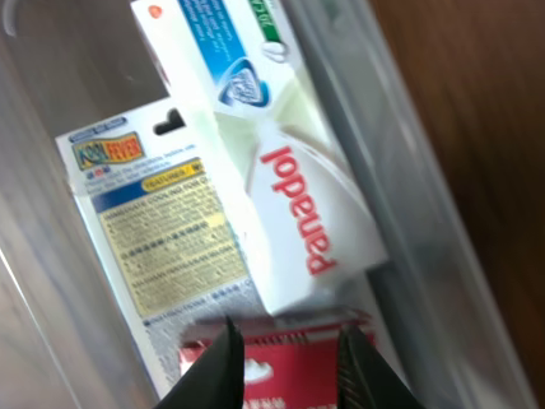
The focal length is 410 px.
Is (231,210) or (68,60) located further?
(68,60)

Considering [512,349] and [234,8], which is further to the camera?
[512,349]

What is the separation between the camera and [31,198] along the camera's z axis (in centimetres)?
19.6

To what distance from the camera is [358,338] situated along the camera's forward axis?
8.3cm

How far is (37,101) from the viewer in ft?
0.643

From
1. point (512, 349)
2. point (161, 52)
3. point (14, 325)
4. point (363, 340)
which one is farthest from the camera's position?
point (512, 349)

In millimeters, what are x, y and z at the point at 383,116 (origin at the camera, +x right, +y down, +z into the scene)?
(58, -45, 211)

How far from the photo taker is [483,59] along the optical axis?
216 millimetres

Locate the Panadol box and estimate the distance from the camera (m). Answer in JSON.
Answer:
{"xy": [283, 195], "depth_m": 0.146}

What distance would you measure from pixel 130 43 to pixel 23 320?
139 millimetres

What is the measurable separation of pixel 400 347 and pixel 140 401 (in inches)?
5.22

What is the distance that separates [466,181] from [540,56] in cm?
8.2

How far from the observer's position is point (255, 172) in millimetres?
145

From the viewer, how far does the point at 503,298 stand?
8.57 inches

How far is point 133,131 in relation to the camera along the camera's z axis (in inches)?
6.66

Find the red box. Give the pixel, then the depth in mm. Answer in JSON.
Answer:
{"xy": [283, 386], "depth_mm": 138}

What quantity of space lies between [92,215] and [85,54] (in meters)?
0.083

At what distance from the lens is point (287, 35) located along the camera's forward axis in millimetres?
145

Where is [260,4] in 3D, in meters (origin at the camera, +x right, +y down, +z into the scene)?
(-0.004, -0.070, 0.145)
